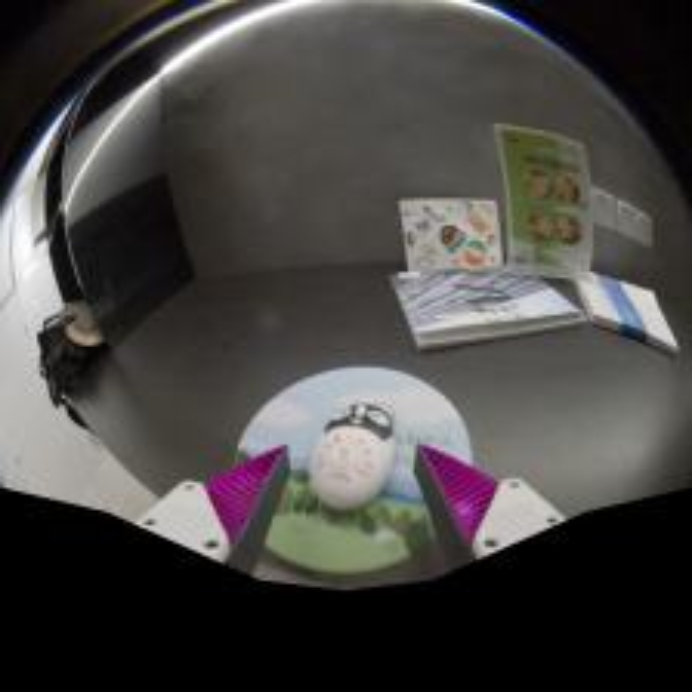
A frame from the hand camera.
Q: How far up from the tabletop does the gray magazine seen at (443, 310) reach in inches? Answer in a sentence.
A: The gray magazine seen at (443, 310) rises 1.0 inches from the tabletop.
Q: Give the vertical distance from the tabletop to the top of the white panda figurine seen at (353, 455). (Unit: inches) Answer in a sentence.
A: Measured up from the tabletop, the highest point of the white panda figurine seen at (353, 455) is at 1.6 inches.
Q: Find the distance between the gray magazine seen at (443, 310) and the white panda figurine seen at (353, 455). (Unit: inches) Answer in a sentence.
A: A string stretched from the gray magazine seen at (443, 310) to the white panda figurine seen at (353, 455) would measure 10.6 inches.
